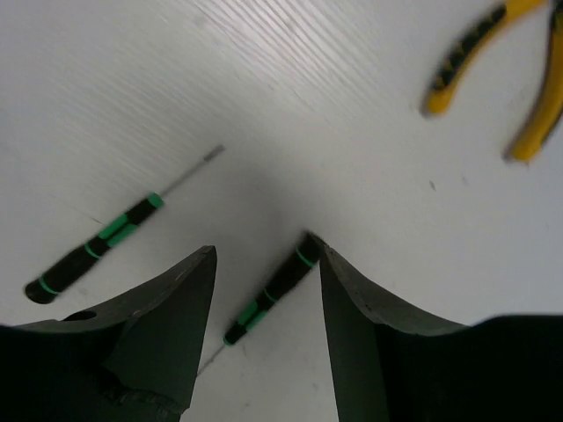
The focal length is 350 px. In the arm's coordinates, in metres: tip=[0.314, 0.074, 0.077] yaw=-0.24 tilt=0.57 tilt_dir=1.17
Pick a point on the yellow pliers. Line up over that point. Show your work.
Yellow pliers: pixel (548, 112)
Spot straight below the gripper: (260, 208)
Offset right in the image: about 0.164 m
Offset up in the image: about 0.058 m
Image right, in the arm's axes = (cos(yaw), sin(yaw)) = (cos(-0.24), sin(-0.24)) = (0.971, -0.238)
Image up, in the arm's axes = (-sin(yaw), cos(yaw)) = (0.238, 0.971)
Move = offset right * image right + offset up * image up = 0.164 * (0.971, -0.238) + 0.058 * (0.238, 0.971) = (0.173, 0.017) m
New position = tip + move = (0.314, 0.074) + (0.173, 0.017) = (0.487, 0.091) m
Distance to move = sqrt(0.173^2 + 0.017^2) = 0.174 m
Lined up before moving (within 0.02 m)? 0.174 >= 0.02, so no
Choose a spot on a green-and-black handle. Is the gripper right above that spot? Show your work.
Green-and-black handle: pixel (305, 255)
Spot straight below the gripper: (260, 208)
Offset right in the image: about 0.027 m
Offset up in the image: about -0.029 m
Image right, in the arm's axes = (cos(yaw), sin(yaw)) = (cos(-0.24), sin(-0.24)) = (0.971, -0.238)
Image up, in the arm's axes = (-sin(yaw), cos(yaw)) = (0.238, 0.971)
Move = offset right * image right + offset up * image up = 0.027 * (0.971, -0.238) + (-0.029) * (0.238, 0.971) = (0.019, -0.035) m
New position = tip + move = (0.314, 0.074) + (0.019, -0.035) = (0.333, 0.039) m
Distance to move = sqrt(0.019^2 + (-0.035)^2) = 0.040 m
Lined up (within 0.02 m)? 0.040 >= 0.02, so no
